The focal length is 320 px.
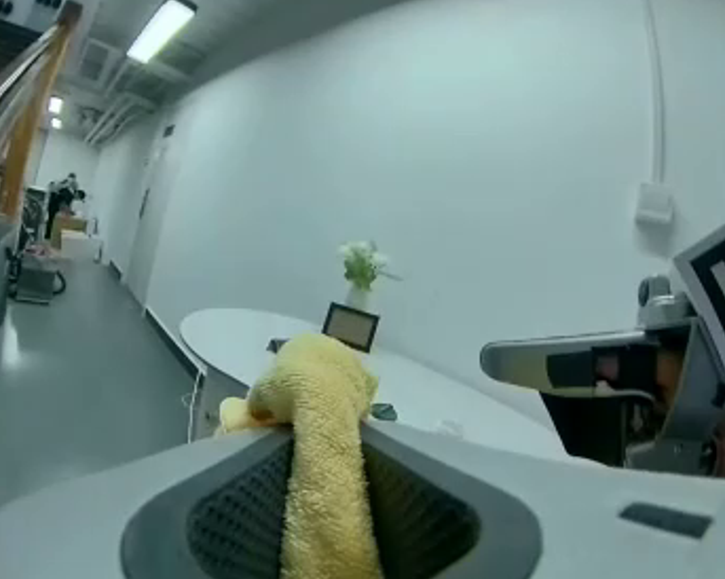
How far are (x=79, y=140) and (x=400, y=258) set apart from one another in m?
5.130

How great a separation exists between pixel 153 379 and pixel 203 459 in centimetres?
200.6

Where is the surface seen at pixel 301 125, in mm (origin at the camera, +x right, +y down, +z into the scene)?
(-286, -804, 1419)

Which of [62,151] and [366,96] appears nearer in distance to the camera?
[366,96]

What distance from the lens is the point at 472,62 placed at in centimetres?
93.9

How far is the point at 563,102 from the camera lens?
0.782 meters

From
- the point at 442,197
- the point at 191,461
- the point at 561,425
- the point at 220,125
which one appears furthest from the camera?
the point at 220,125

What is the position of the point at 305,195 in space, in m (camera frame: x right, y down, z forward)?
(-0.249, -0.420, 1.360)

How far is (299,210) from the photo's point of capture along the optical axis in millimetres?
1371

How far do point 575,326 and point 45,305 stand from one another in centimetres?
312.0

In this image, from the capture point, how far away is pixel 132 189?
3067mm

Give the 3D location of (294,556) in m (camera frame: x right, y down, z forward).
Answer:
(-0.018, 0.084, 0.082)

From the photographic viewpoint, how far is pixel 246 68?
180.7 centimetres

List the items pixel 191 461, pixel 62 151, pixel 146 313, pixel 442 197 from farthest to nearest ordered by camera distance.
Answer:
pixel 62 151, pixel 146 313, pixel 442 197, pixel 191 461

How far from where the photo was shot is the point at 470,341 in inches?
36.22

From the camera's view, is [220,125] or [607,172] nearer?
[607,172]

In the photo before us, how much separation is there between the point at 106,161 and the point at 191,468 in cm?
537.9

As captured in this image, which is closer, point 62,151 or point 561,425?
point 561,425

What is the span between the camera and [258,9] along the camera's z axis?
1.688 meters

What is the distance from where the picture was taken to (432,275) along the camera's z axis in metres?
1.003

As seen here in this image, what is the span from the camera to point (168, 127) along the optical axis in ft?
8.467

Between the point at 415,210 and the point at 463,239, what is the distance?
0.200m

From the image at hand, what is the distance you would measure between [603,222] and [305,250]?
41.40 inches
